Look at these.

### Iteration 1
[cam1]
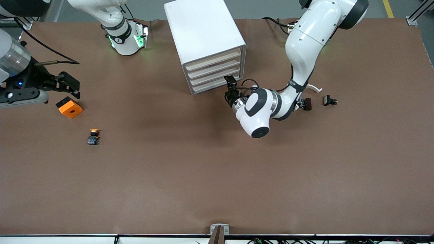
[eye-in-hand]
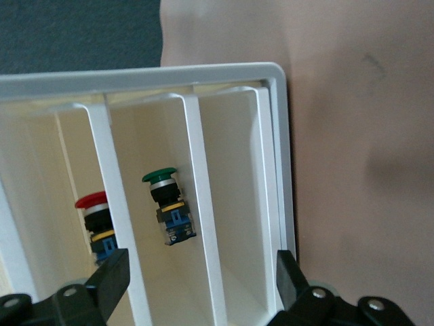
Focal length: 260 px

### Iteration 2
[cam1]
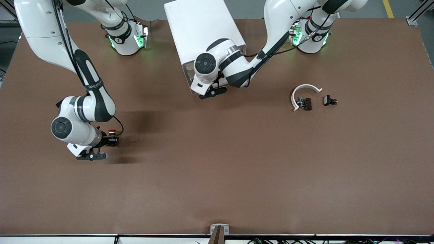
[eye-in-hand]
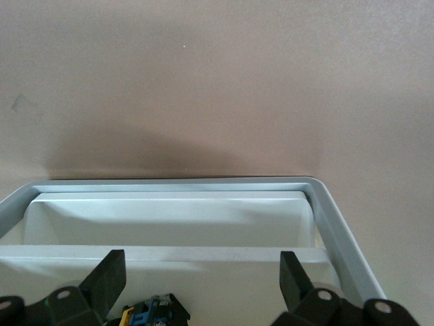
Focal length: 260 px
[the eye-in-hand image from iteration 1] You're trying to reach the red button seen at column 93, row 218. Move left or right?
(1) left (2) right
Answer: 1
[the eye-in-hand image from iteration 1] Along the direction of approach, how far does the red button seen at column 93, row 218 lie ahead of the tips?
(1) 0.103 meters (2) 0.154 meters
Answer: 1
